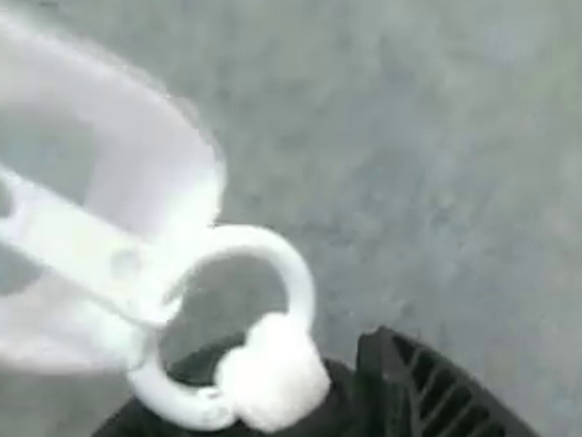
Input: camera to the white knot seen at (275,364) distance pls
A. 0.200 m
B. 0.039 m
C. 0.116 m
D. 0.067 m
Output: C. 0.116 m
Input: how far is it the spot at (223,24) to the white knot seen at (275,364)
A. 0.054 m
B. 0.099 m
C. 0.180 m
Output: C. 0.180 m
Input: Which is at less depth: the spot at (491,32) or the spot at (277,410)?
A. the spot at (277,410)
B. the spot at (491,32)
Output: A. the spot at (277,410)
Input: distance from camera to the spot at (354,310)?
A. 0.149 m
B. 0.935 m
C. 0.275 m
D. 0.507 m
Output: C. 0.275 m
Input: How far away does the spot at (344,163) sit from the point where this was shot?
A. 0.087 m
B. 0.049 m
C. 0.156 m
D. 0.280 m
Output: D. 0.280 m
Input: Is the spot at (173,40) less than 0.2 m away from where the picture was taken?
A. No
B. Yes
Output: A. No
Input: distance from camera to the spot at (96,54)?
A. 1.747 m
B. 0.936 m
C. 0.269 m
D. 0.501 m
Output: C. 0.269 m
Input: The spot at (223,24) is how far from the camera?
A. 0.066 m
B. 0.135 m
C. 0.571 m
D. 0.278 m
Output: D. 0.278 m
